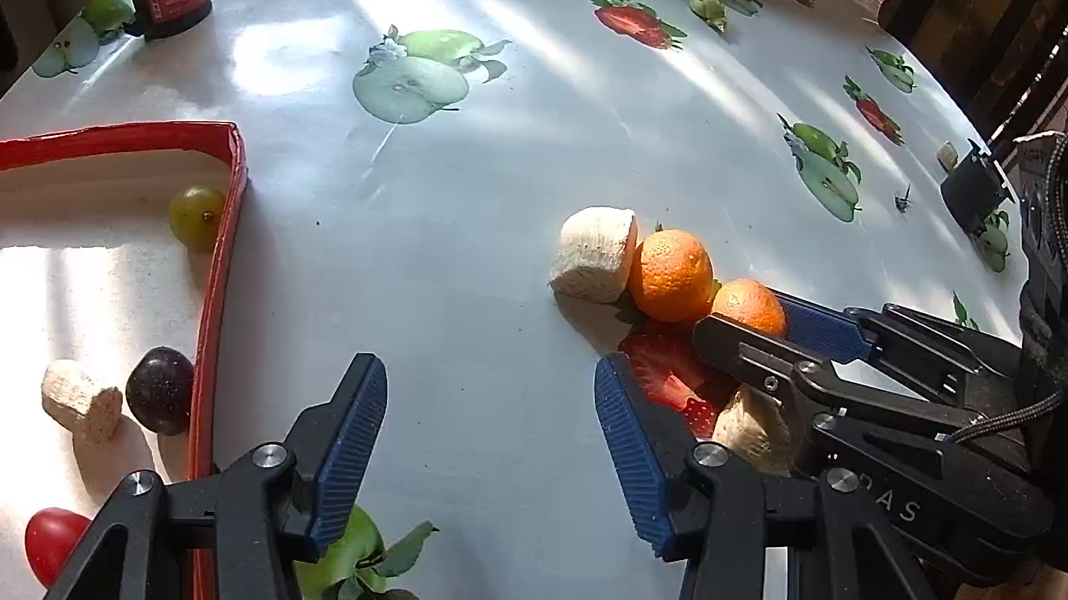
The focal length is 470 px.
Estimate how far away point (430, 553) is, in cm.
12.2
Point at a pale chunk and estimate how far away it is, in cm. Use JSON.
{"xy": [591, 265], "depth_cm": 16.0}
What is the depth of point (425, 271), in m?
0.178
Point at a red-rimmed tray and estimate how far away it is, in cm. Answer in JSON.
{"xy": [97, 279], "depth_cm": 14.4}
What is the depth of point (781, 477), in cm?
7.0
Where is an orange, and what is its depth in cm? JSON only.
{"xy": [672, 272], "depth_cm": 16.0}
